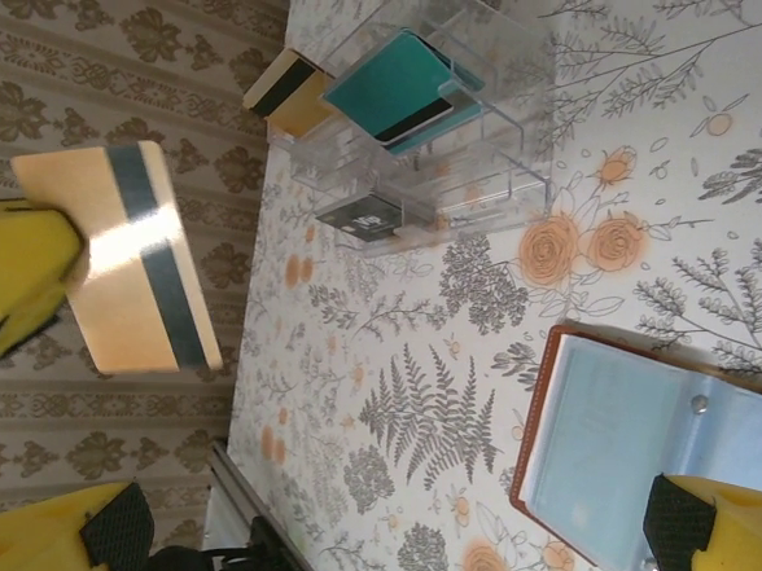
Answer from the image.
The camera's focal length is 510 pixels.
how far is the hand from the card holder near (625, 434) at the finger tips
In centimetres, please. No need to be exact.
16 centimeters
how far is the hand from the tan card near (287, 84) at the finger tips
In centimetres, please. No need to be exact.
31 centimeters
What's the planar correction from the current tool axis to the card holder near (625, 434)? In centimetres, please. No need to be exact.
right 10 centimeters; down 7 centimeters
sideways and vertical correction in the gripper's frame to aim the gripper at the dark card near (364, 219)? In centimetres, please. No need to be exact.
left 2 centimeters; down 3 centimeters
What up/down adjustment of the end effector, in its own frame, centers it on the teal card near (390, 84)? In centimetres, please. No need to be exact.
up 7 centimeters
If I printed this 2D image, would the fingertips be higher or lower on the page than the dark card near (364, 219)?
lower
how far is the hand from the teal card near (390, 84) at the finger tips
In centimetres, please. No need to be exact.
24 centimeters
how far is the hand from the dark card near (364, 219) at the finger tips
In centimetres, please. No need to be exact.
30 centimeters
